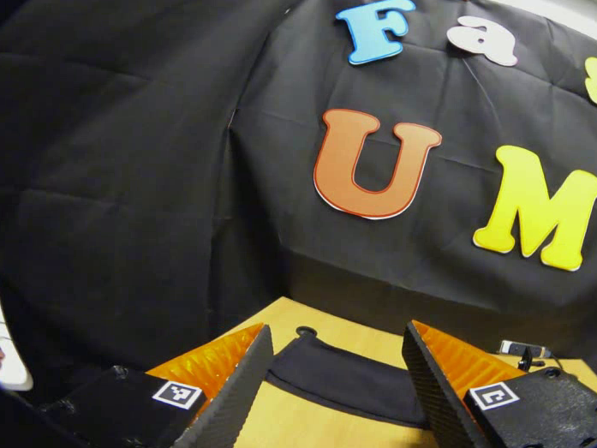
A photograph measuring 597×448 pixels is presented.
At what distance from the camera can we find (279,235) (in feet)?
2.450

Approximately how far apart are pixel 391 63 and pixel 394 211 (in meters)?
0.491

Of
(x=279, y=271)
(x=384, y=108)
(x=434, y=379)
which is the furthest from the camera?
(x=279, y=271)

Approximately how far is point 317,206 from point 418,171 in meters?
0.275

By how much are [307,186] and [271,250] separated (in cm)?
23.6

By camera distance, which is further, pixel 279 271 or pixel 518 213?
pixel 279 271

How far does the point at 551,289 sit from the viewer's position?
476mm

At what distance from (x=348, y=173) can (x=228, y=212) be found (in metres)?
0.376

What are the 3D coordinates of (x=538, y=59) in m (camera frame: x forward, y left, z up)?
(0.422, -0.674, 0.563)

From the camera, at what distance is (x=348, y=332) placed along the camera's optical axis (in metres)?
0.616

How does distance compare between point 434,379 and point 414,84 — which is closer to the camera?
point 434,379

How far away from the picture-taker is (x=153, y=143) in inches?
24.73

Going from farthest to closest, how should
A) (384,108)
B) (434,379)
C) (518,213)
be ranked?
(384,108)
(518,213)
(434,379)

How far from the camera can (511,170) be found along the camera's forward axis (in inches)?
19.68

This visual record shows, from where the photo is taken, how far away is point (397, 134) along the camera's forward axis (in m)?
0.617

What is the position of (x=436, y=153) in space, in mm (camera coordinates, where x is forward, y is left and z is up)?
(583, -330, 196)

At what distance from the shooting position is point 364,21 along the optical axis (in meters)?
0.638

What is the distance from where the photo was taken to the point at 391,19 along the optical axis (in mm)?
605

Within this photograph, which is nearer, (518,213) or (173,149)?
(518,213)

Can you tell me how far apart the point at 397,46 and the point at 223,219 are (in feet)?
2.603

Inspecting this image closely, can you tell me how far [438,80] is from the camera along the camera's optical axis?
57.0 centimetres

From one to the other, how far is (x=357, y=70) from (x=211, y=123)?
45.9 centimetres

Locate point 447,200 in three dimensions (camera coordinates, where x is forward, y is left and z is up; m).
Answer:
(0.575, -0.350, 0.062)
